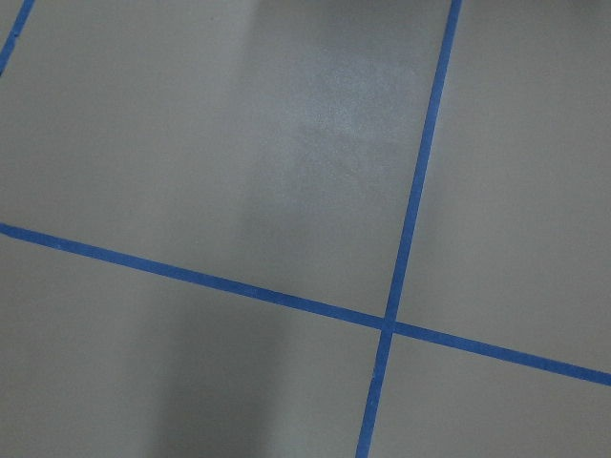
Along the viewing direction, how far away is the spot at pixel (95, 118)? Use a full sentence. The distance from the camera to the spot at pixel (95, 118) is 15.7 inches.
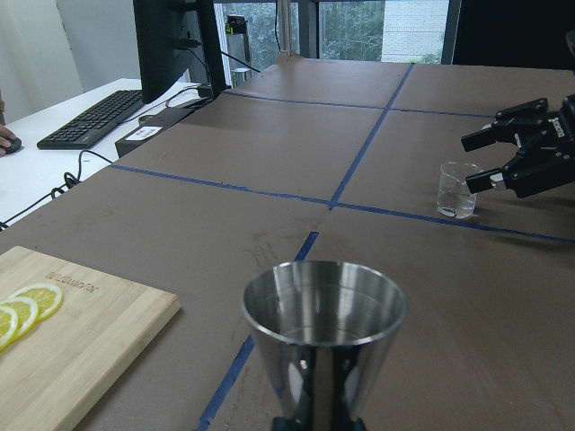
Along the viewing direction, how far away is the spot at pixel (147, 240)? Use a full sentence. The distance from the camera to the spot at pixel (147, 240) is 20.6 inches.
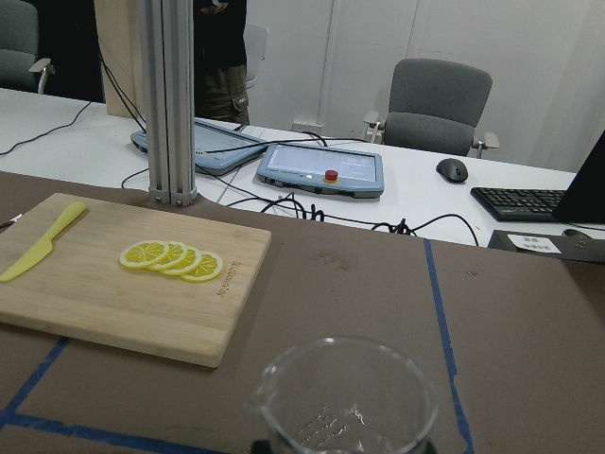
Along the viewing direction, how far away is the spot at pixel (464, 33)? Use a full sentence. The distance from the camera to the spot at pixel (464, 33) is 88.2 inches.
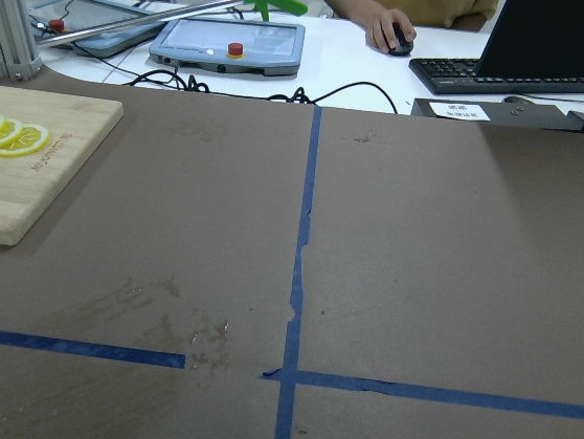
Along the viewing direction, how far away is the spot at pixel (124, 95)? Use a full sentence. The distance from the camera to the spot at pixel (124, 95) is 24.0 inches.
